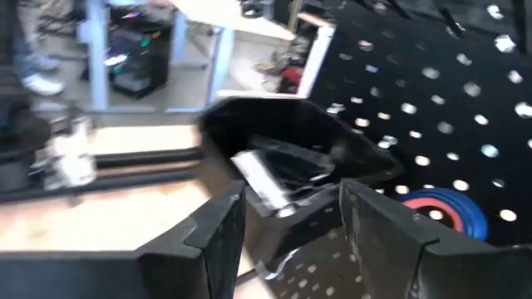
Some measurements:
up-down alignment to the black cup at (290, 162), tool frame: 0.9 in down
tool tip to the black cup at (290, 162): 3.4 in
